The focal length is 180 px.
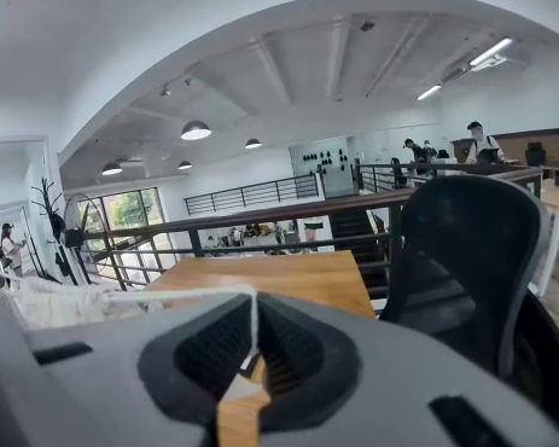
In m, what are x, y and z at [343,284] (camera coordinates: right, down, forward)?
(0.235, 0.224, 0.650)

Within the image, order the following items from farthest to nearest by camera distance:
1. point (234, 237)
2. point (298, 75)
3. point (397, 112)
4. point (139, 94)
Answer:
point (234, 237) → point (397, 112) → point (298, 75) → point (139, 94)

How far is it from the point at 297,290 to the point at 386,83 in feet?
22.309

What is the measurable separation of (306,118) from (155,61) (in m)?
6.075

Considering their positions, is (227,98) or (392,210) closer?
(392,210)

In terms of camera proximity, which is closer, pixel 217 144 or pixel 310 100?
pixel 310 100

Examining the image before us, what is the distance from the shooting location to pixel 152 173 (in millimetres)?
4493

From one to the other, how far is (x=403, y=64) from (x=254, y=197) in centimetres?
651.5

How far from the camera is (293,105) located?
18.986 feet

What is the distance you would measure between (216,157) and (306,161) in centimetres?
366.4

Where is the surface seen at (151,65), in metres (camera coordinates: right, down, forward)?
(-0.858, -1.077, 0.795)

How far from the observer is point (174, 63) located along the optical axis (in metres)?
0.855

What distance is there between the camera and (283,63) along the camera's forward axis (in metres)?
3.212

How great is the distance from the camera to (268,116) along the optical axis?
19.531 ft

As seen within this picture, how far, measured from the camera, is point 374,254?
14.572 ft

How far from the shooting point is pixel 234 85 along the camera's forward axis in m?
3.621

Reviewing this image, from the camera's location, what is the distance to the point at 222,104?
170.85 inches
